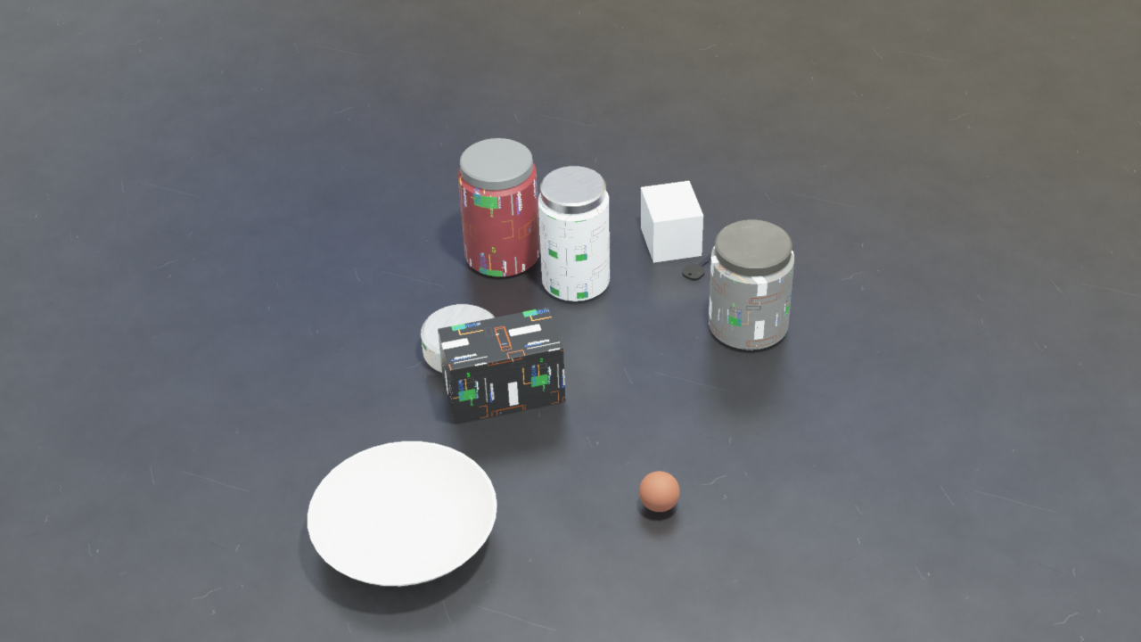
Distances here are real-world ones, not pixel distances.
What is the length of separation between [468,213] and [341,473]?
14.39 inches

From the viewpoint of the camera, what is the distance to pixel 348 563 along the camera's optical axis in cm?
152.0

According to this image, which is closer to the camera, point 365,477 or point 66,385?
point 365,477

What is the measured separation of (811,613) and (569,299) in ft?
1.62

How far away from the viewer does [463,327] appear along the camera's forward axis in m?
1.67

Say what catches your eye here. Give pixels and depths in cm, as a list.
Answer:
- box (671,221): 182.4 cm
- bowl (402,513): 157.9 cm

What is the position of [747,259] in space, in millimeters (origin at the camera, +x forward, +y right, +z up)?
(1673, 185, 64)

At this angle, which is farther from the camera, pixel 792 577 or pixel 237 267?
pixel 237 267

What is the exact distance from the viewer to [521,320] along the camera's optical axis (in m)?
1.67

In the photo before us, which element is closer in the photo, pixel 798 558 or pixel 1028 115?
pixel 798 558

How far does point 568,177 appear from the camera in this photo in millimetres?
1753

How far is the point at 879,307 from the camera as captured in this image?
179.3cm

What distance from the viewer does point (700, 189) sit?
1.96 m

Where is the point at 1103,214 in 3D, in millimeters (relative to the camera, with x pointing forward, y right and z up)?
(1906, 636, 127)

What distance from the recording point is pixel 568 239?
1746mm

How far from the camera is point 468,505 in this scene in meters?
1.57

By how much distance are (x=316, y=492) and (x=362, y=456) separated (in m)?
0.06

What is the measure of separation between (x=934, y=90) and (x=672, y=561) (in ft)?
2.87
